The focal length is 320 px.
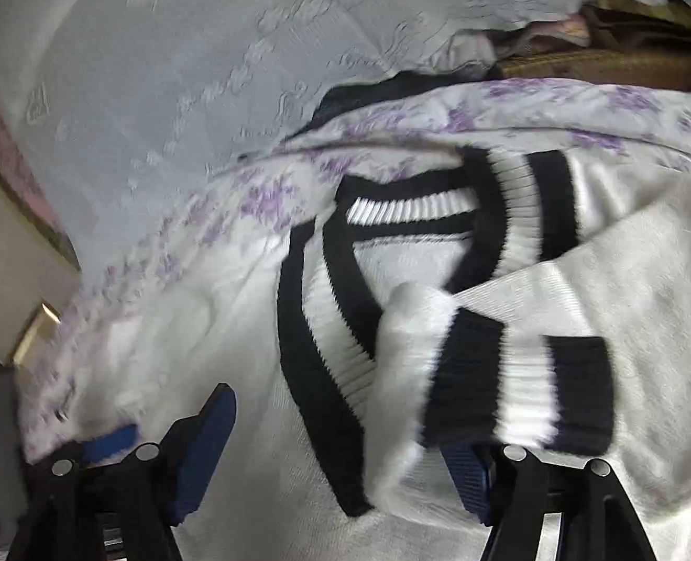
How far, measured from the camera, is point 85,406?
0.268 meters

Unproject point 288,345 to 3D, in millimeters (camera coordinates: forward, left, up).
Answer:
(194, 35, -40)

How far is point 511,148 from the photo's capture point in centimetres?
19.4

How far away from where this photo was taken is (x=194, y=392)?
198 mm

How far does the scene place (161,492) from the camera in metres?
0.057

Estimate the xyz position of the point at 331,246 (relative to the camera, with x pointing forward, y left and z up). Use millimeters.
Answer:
(226, 9, 24)

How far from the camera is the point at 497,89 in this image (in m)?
0.222

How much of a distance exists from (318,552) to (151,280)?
1.316ft

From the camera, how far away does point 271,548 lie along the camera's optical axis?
0.103m

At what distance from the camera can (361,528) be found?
102 millimetres

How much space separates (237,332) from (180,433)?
0.501 feet

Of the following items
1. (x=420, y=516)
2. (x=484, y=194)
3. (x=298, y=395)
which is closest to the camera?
(x=420, y=516)

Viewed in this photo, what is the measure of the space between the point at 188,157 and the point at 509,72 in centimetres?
58.8

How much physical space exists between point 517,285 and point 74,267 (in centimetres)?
185.9

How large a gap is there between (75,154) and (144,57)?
36.2cm

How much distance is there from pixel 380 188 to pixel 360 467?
0.204 m

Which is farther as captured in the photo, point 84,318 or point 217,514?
point 84,318

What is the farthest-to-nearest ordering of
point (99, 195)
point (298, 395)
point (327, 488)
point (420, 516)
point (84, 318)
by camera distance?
point (99, 195) → point (84, 318) → point (298, 395) → point (327, 488) → point (420, 516)

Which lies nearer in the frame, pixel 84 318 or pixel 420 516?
pixel 420 516

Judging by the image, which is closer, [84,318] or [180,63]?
[180,63]

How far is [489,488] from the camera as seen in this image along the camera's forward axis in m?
0.064

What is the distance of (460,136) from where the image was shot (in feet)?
0.742

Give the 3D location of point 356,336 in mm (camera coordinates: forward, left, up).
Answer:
(176, -6, -31)
